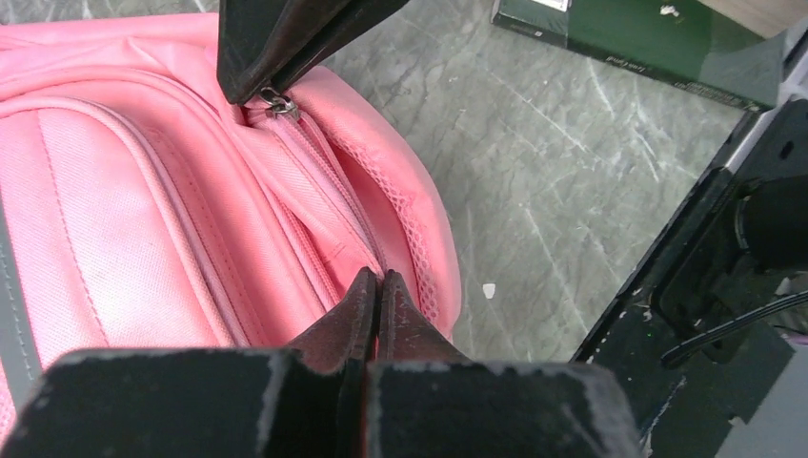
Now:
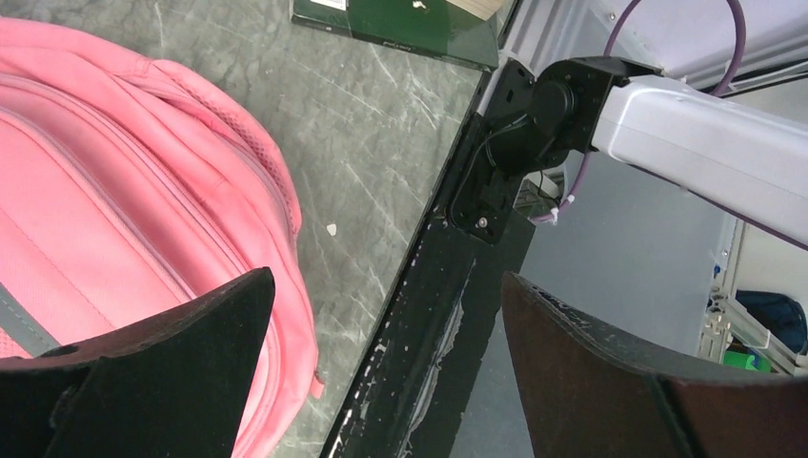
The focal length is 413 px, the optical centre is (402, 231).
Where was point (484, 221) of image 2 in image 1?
[708, 325]
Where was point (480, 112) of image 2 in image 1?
[731, 167]
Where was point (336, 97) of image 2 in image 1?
[530, 122]
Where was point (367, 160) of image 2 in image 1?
[554, 209]
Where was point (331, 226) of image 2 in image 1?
[488, 286]
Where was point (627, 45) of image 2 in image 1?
out of view
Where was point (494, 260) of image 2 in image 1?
[715, 385]
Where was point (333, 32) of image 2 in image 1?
[542, 40]
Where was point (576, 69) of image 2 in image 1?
moved
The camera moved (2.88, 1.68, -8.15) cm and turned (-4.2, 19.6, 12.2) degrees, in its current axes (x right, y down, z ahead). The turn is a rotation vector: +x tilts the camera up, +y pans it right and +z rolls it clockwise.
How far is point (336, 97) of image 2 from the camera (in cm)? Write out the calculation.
Same point in image 1: (530, 122)
Lens distortion: small
With the camera's turn undone = (530, 122) rotated by (4.2, -19.6, -12.2) degrees = (359, 84)
Shift in x = 359 − 336 = 23 px
Pixels from centre = 359 − 402 = -43 px
Depth = (focal length × move right − pixels from centre × move ahead) ÷ shift = (413 × 2.88 − (-43) × (-8.15)) ÷ 23 = (1189.44 − 350.45) ÷ 23 = 838.99 ÷ 23 = 36.5 cm
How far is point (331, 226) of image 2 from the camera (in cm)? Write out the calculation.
Same point in image 1: (488, 286)
Lens distortion: small
With the camera's turn undone = (488, 286) rotated by (4.2, -19.6, -12.2) degrees = (352, 251)
Shift in y = 251 − 226 = 25 px
Pixels from centre = 251 − 231 = 20 px
Depth = (focal length × move down − pixels from centre × move ahead) ÷ shift = (413 × 1.68 − 20 × (-8.15)) ÷ 25 = (693.84 − (-163)) ÷ 25 = 856.84 ÷ 25 = 34.3 cm
